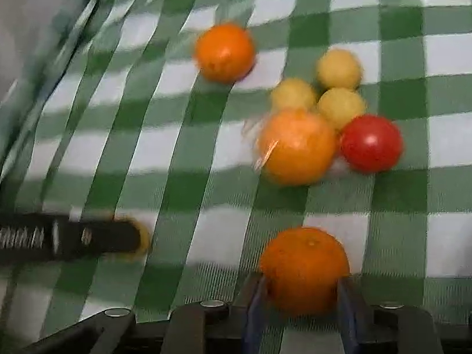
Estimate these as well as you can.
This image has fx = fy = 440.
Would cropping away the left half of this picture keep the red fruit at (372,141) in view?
Yes
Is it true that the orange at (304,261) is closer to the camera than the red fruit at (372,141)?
Yes
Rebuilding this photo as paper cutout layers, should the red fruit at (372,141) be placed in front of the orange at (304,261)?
No
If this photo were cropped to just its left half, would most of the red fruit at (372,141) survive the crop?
No
